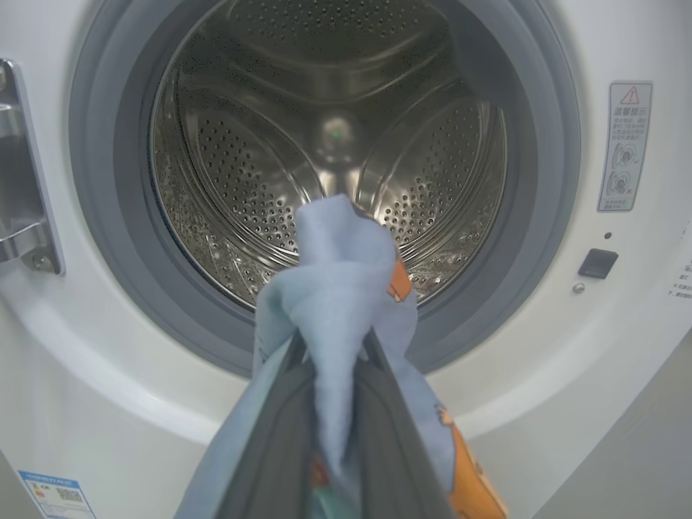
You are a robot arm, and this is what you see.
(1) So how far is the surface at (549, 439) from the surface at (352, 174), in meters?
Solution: 0.389 m
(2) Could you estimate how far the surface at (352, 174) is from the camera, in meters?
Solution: 0.510 m
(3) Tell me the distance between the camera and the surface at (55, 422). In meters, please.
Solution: 0.310 m
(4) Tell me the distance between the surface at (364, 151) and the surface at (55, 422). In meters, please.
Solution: 0.457 m
